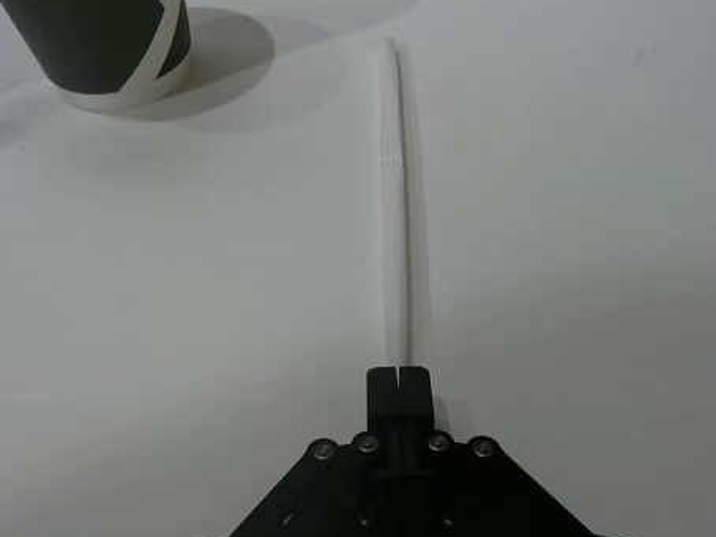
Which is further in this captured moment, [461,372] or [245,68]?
[245,68]

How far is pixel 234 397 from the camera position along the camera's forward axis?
184mm

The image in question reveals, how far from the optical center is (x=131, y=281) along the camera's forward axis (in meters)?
0.212

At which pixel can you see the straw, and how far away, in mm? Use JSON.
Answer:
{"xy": [398, 205], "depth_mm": 231}

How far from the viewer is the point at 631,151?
247 millimetres

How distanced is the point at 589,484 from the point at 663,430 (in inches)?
1.12

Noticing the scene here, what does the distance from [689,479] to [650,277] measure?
0.225ft

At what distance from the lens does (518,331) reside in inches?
7.73

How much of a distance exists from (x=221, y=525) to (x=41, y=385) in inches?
2.88

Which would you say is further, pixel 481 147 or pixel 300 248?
pixel 481 147

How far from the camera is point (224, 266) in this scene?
21.5 centimetres

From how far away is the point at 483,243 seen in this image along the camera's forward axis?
21.9 cm

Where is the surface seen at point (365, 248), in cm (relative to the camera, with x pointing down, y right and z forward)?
(-0.7, 0.2, 21.9)

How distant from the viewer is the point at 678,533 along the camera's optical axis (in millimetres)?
158

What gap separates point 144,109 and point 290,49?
0.077 m

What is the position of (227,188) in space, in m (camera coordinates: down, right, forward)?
(-0.031, -0.050, 0.239)

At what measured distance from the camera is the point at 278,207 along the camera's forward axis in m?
0.232

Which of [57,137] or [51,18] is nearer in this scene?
[51,18]
